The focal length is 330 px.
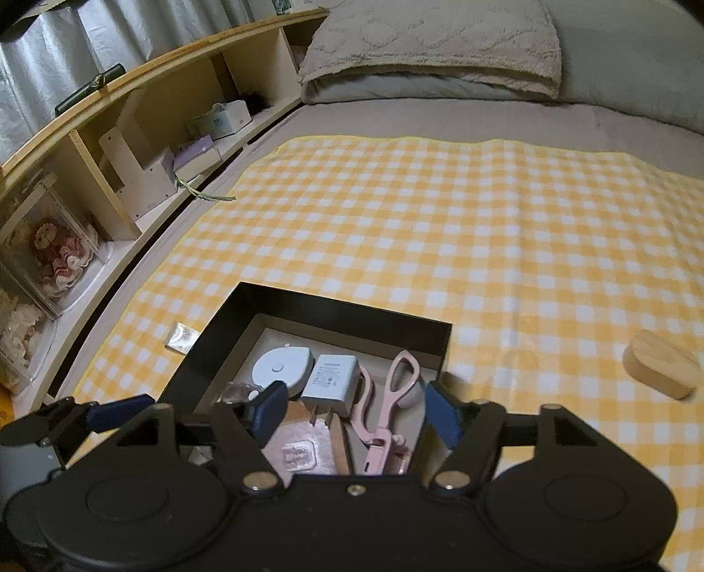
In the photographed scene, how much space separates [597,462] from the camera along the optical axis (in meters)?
0.052

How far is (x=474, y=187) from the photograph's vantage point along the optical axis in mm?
439

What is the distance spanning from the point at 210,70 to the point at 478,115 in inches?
32.65

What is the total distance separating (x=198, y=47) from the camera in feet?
1.563

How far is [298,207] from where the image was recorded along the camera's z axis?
1.589ft

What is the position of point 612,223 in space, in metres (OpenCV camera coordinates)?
(0.333, -0.108, 0.327)

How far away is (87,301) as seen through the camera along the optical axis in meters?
0.414

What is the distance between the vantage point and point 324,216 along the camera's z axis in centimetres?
45.7

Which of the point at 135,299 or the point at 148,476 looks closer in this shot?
the point at 148,476

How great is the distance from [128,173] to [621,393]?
0.813 metres

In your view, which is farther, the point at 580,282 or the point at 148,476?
the point at 580,282

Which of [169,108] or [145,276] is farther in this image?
[169,108]

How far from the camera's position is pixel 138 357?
1.104 ft

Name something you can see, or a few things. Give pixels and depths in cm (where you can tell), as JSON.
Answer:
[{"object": "white round tape measure", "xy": [282, 368], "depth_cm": 28.1}, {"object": "oval wooden block", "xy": [662, 370]}, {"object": "white charger", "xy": [330, 381], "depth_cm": 24.9}, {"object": "black box", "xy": [343, 308], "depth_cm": 26.2}]

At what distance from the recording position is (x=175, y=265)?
1.449 ft

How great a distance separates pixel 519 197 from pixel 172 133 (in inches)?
34.70

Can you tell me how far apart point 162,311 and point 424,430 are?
36.5 cm

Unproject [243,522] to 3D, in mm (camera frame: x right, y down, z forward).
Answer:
(-19, 36, 44)
